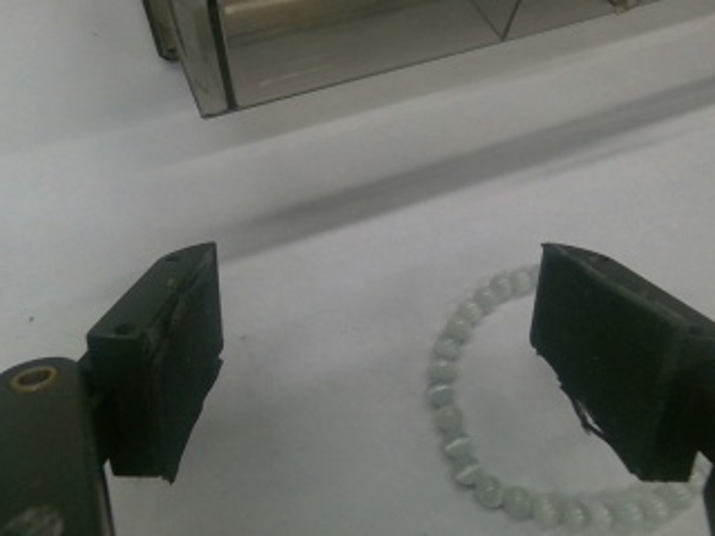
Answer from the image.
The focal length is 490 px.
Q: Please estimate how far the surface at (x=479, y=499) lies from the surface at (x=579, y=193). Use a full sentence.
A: The distance separating the surface at (x=479, y=499) and the surface at (x=579, y=193) is roughly 9 cm.
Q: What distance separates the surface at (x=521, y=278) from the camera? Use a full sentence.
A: The z-distance from the camera to the surface at (x=521, y=278) is 13 cm.
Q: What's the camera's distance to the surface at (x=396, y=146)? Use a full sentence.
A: The range from the camera to the surface at (x=396, y=146) is 15 cm.
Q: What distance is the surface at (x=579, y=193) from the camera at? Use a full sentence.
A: Judging by eye, the surface at (x=579, y=193) is 15 cm from the camera.
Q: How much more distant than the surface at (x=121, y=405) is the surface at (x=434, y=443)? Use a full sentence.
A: Compared with the surface at (x=121, y=405), the surface at (x=434, y=443) is farther from the lens by 4 cm.
